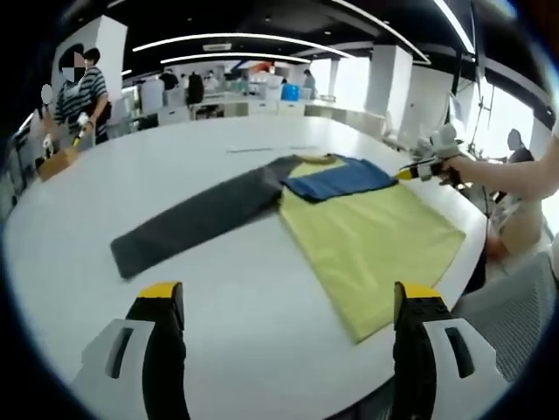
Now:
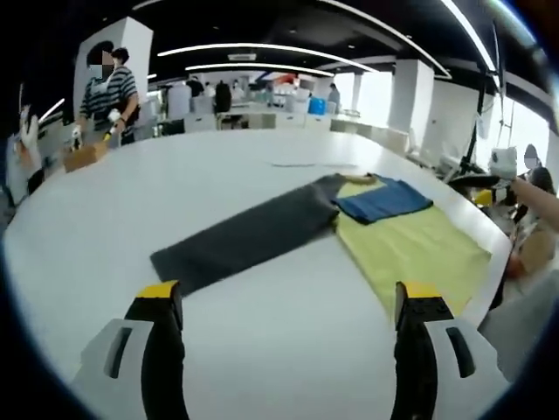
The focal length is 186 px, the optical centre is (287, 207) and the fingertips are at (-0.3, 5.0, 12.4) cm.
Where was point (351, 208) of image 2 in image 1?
[300, 188]
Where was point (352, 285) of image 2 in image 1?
[290, 265]
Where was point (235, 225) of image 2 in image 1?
[183, 209]
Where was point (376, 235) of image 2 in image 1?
[324, 214]
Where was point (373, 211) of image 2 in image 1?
[326, 190]
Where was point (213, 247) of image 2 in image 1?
[161, 232]
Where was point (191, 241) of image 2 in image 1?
[143, 227]
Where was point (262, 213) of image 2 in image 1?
[210, 196]
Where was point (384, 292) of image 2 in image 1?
[326, 272]
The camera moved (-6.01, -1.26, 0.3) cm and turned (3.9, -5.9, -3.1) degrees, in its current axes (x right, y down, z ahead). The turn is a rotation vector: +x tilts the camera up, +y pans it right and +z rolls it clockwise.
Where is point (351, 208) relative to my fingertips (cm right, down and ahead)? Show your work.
Same point in image 1: (300, 188)
Lens distortion: too large to triangulate
Estimated depth ≈ 32.3 cm
Right of the camera ≈ 11.6 cm
Down from the camera ≈ 0.3 cm
Offset = (right, down, depth) − fingertips = (11.6, 0.3, 32.3) − (-0.3, 5.0, 12.4) = (11.9, -4.7, 19.9) cm
Would the fingertips close on that exact spot? no
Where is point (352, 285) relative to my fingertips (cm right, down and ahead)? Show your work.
Same point in image 1: (290, 265)
Lens distortion: too large to triangulate
Estimated depth ≈ 21.4 cm
Right of the camera ≈ 8.4 cm
Down from the camera ≈ 10.1 cm
Offset = (right, down, depth) − fingertips = (8.4, 10.1, 21.4) − (-0.3, 5.0, 12.4) = (8.7, 5.1, 9.0) cm
Would the fingertips close on that exact spot? no
